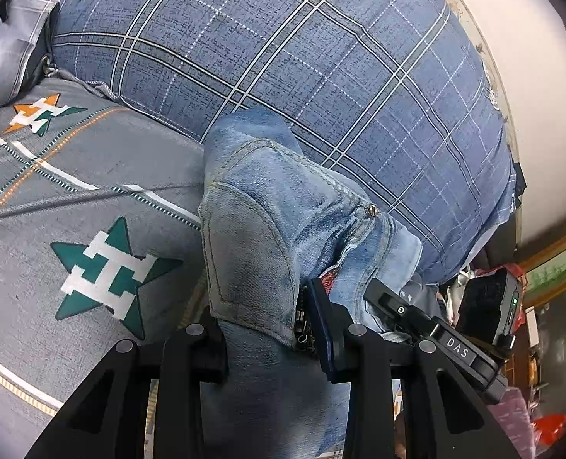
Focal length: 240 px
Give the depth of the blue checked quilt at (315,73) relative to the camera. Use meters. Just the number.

0.237

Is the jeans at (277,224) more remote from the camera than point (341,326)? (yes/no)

Yes.

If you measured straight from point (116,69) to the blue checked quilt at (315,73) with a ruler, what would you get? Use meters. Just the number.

0.246

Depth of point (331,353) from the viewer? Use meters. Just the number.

0.077

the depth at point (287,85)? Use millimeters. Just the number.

244

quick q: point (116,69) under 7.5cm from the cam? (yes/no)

No.

